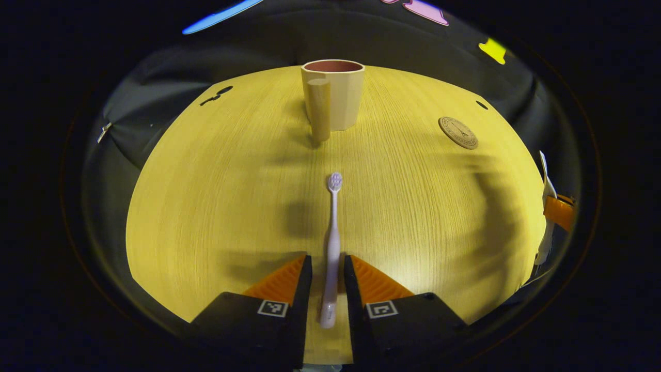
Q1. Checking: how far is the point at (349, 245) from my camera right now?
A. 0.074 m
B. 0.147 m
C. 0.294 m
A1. B.

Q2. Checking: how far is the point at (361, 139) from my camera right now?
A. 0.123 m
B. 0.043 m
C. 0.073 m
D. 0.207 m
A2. D.

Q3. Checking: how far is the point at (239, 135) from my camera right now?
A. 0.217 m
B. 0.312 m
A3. A.

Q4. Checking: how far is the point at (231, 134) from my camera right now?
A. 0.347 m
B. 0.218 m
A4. B.

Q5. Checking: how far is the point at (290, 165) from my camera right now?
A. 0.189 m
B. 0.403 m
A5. A.

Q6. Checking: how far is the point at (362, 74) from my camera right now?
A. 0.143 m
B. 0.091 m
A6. A.

